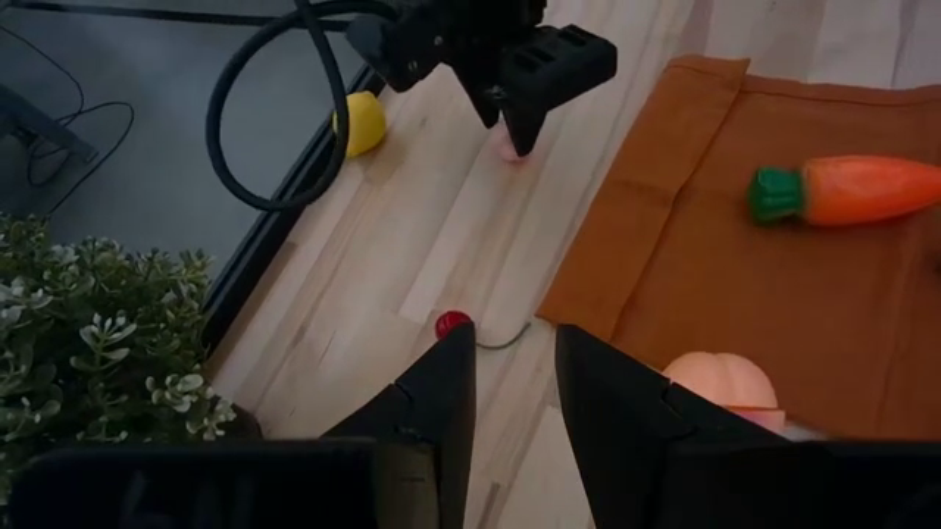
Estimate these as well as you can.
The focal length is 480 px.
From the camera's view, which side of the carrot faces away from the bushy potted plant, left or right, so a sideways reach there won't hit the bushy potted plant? right
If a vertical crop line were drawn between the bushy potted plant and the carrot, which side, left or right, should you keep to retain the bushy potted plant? left
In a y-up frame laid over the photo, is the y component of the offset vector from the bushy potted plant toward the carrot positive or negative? positive
